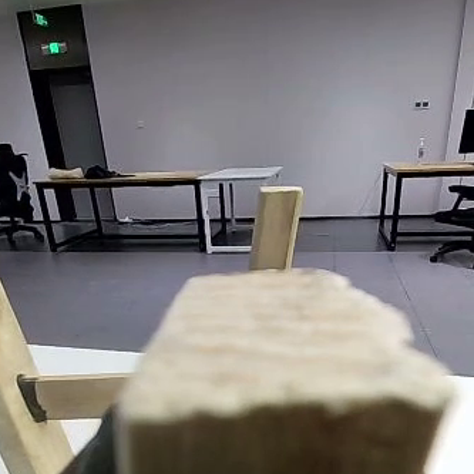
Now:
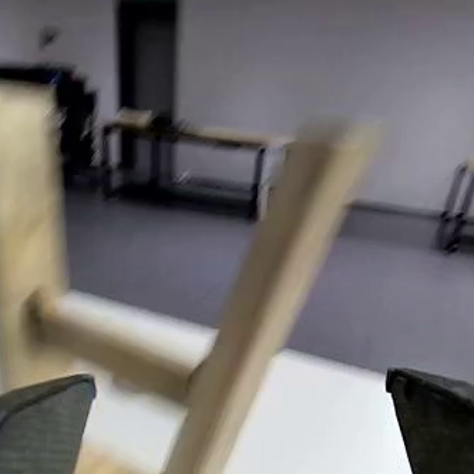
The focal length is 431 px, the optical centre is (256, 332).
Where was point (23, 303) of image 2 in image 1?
moved
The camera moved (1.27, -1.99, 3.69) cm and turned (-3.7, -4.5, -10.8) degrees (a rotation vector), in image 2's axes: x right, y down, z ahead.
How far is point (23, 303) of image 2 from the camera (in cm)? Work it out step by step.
Match in image 1: it moved, so can't triangulate
Depth by eye ≈ 19.8 cm
